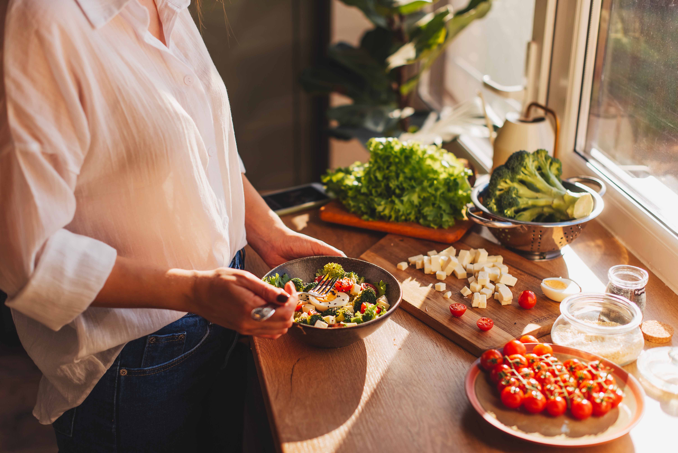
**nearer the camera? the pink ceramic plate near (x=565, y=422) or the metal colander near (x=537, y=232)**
pink ceramic plate

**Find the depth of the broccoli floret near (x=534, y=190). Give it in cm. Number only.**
135.6

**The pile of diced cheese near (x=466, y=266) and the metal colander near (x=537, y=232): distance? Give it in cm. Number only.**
13.7

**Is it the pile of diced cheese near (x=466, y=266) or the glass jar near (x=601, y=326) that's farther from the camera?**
pile of diced cheese

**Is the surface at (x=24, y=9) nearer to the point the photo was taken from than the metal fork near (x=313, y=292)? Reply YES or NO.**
YES

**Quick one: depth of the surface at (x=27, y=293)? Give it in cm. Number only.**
92.5

